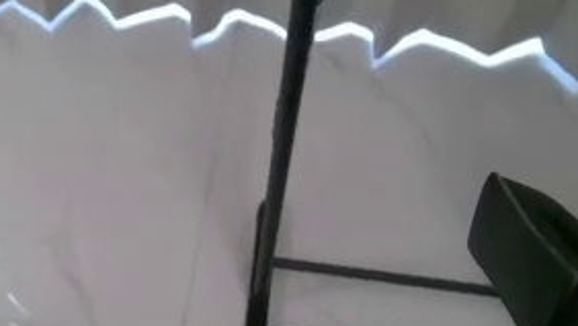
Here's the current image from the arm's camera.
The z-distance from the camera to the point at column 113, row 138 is 130.3 cm.
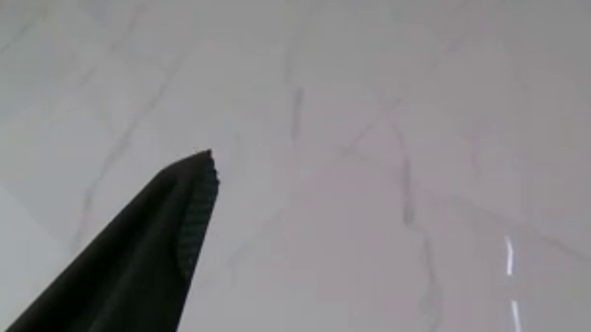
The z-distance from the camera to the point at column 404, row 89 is 136.6 cm.
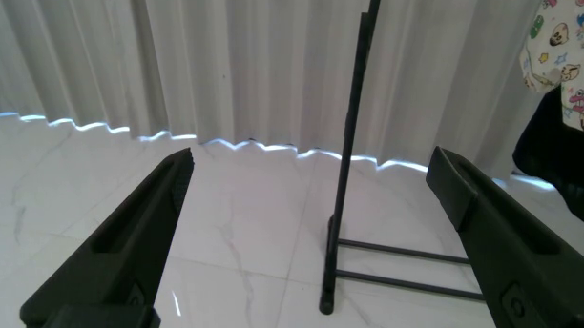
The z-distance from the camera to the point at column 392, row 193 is 134.3 cm.
